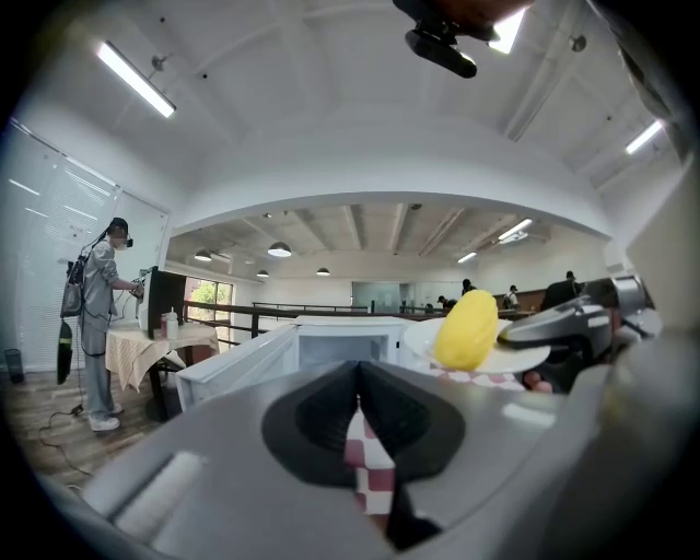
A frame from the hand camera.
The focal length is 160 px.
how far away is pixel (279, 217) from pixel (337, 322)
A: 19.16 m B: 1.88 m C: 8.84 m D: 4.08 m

D

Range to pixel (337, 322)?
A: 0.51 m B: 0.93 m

A

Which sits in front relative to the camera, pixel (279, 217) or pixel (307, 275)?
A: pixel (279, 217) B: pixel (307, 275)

A

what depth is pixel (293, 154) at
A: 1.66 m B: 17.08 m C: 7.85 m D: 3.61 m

A

